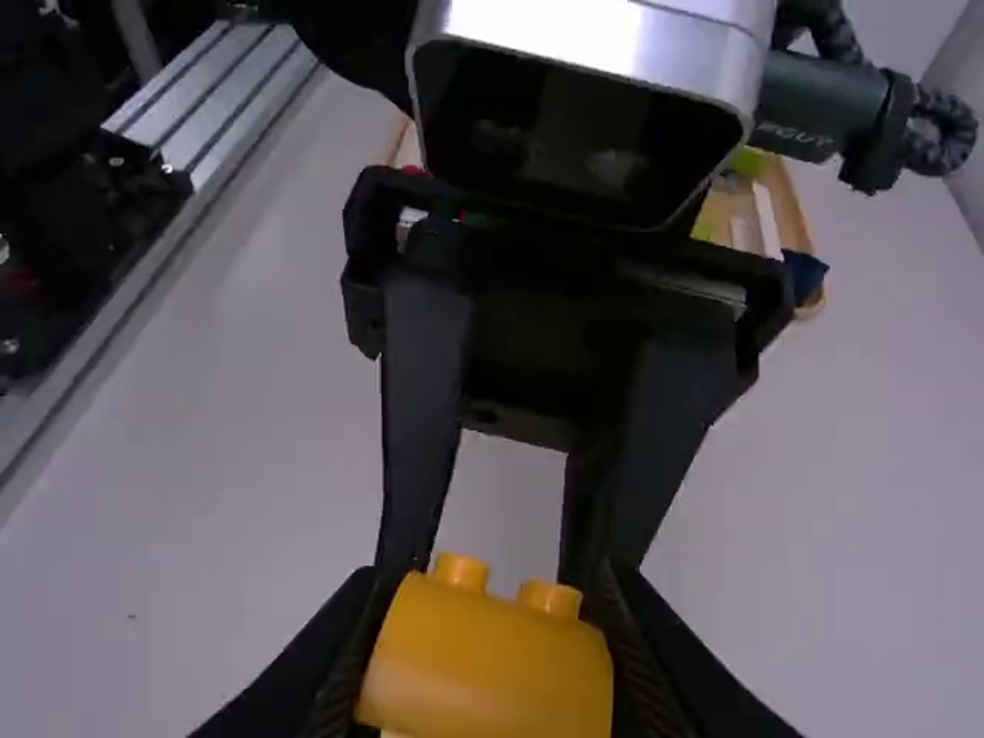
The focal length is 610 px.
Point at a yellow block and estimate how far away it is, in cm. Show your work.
Pixel: (483, 661)
Edges: (374, 645), (606, 645)
Apparent size = 606 − 374 = 232 px
True size ≈ 3.2 cm
Distance from the camera = focal length × true size ÷ apparent size = 610 × 3.2 ÷ 232 = 8.4 cm
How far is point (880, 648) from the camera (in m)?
0.324
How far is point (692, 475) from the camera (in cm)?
38.1
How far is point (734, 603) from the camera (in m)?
0.334
